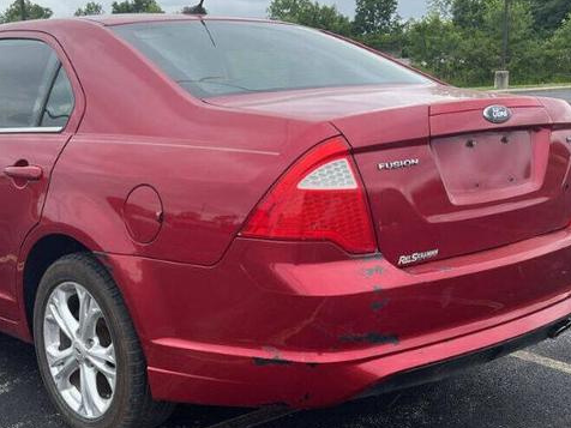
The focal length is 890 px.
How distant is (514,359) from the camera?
437cm

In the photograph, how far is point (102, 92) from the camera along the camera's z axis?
336 cm

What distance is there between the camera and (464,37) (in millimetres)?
49179

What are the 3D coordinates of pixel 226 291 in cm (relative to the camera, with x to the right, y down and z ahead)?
(-19, 24, 276)

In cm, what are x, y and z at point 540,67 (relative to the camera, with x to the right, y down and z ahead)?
(1340, -765, 4919)

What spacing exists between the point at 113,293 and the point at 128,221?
0.93 ft

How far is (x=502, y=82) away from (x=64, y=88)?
135 ft

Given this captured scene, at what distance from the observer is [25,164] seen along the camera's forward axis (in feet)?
11.4

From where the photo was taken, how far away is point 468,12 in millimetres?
82419

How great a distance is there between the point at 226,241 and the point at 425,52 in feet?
155

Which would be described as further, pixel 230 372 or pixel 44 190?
pixel 44 190

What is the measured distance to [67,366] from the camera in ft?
11.3

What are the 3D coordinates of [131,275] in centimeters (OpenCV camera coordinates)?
(-53, 21, 299)

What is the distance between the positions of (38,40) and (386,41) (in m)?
56.3

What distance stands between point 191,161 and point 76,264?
697 mm

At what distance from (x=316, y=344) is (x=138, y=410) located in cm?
85

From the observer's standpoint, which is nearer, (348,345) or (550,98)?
(348,345)

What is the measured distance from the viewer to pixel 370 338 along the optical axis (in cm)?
270

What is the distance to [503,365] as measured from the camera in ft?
14.0

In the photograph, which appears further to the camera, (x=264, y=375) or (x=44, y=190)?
(x=44, y=190)

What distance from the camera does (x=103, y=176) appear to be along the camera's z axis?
3122 millimetres
